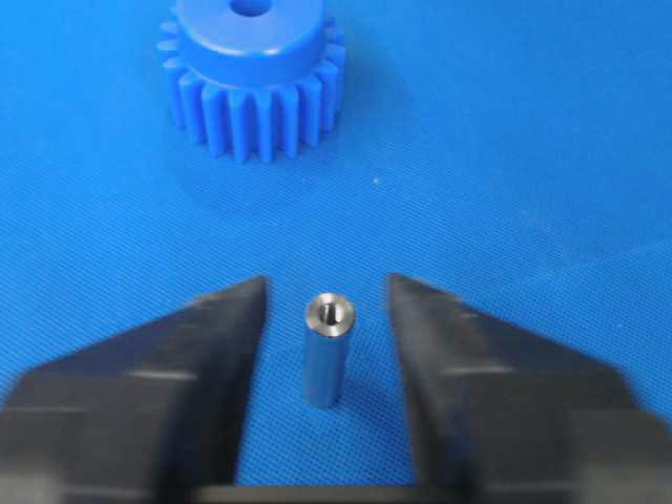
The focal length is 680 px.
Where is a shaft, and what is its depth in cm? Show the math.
Location: (326, 356)
Endpoints: (303, 348), (347, 351)
Size in the image = sqrt((347 - 303)^2 + (351 - 348)^2) = 44 px
Actual size ≈ 1.1 cm
Distance = focal length * actual size / size in the image = 680 * 1.1 / 44 = 17.0 cm
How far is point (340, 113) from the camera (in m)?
0.262
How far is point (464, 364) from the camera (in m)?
0.093
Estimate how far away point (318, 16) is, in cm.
22.7
